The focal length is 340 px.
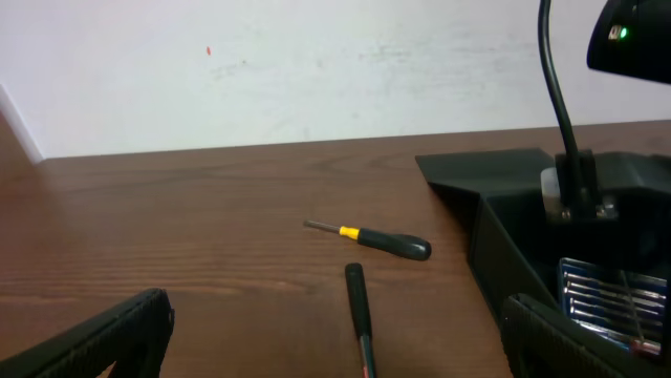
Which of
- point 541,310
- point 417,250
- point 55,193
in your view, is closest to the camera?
point 541,310

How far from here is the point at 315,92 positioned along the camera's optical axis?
577mm

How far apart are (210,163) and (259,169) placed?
0.315 ft

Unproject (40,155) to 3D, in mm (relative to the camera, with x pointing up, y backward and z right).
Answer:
(63, -626, -554)

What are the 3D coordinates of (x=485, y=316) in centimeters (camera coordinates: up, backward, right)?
(-10.6, -28.5, 12.4)

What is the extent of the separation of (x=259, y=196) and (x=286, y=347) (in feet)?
0.789

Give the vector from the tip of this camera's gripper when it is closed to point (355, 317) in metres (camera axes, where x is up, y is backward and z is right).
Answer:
(-0.073, -0.189, 0.015)

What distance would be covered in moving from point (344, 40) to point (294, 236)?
0.327m

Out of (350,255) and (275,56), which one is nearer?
(350,255)

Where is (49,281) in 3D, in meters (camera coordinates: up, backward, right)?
(-0.096, -0.351, -0.301)

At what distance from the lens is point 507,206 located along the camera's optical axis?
1.005 ft

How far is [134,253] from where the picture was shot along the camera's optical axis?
38.3 cm

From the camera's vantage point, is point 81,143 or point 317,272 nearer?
point 317,272

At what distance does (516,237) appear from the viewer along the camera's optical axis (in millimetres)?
321

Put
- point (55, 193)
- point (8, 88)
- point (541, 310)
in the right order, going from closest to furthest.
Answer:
point (541, 310) → point (55, 193) → point (8, 88)

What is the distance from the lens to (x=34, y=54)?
53.7 centimetres

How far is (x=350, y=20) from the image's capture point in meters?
0.520

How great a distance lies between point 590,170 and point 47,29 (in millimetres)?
720

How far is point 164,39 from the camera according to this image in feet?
1.736

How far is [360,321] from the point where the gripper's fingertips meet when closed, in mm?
200

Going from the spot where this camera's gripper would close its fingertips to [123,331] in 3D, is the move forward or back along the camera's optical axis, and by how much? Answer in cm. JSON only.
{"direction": "back", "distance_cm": 2.0}

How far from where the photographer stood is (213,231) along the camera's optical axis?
0.409 m

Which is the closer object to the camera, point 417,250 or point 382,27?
point 417,250

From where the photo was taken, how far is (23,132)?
0.597 metres

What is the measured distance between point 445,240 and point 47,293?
1.344ft

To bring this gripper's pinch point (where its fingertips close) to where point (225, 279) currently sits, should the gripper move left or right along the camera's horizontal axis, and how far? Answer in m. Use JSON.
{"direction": "left", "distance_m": 0.112}

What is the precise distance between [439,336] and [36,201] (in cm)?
58.5
